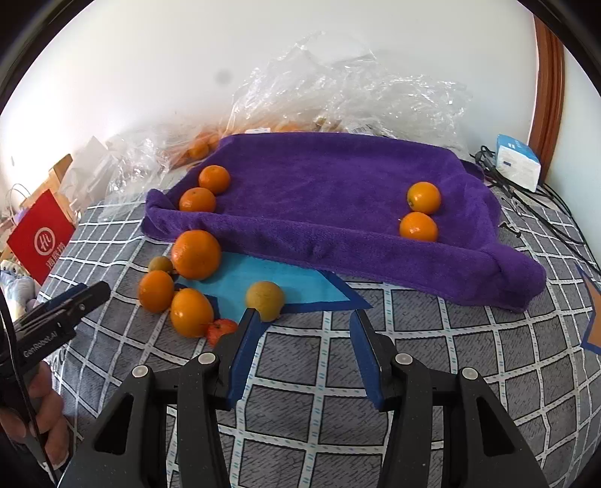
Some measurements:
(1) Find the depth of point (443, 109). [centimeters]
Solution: 27.6 centimetres.
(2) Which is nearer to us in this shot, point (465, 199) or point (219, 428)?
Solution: Point (219, 428).
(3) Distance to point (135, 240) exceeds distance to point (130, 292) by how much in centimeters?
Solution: 4.7 centimetres.
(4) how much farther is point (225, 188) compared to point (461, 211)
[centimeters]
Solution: 6.6 centimetres.
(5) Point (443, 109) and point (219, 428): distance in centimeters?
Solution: 47.9 centimetres.
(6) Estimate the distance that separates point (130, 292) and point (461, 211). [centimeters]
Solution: 34.6 centimetres.
